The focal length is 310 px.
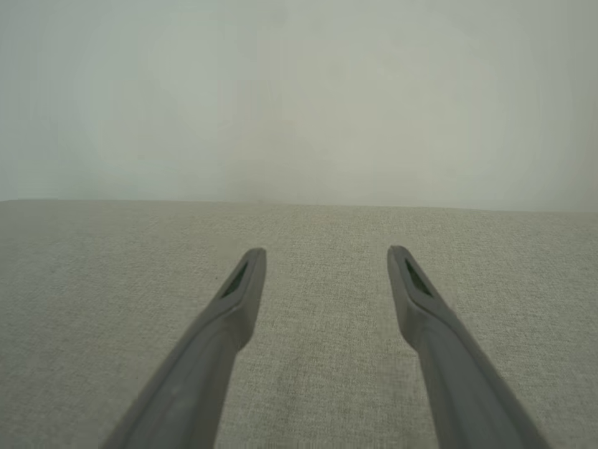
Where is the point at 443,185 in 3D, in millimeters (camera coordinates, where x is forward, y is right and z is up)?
(440, 218, 59)

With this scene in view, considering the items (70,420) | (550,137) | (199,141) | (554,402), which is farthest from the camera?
(199,141)

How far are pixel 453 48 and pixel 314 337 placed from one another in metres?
0.38

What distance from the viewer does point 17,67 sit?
0.55 metres

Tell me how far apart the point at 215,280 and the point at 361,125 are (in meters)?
0.31

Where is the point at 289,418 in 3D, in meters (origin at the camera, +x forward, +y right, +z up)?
(0.140, -0.004, -0.092)

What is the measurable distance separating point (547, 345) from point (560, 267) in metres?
0.09

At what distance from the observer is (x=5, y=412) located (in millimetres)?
165

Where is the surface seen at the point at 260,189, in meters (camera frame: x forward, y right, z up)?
(0.528, -0.061, 0.058)

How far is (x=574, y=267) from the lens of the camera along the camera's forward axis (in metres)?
0.20

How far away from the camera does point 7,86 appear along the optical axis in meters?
0.57

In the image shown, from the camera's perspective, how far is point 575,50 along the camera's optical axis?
1.067 feet

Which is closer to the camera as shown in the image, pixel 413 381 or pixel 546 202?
pixel 413 381

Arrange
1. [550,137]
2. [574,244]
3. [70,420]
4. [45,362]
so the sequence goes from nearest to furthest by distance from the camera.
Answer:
[70,420] < [45,362] < [574,244] < [550,137]

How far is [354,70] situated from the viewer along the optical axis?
0.41 meters

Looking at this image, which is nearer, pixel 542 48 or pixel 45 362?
pixel 45 362

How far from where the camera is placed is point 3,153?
64.2 cm

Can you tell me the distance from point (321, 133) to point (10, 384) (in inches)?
16.07

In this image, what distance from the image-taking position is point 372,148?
0.45 meters

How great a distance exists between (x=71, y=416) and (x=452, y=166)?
46.7cm

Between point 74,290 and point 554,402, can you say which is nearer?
point 554,402

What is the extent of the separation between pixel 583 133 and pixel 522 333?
36.1 centimetres

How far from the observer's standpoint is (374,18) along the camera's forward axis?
37.6cm
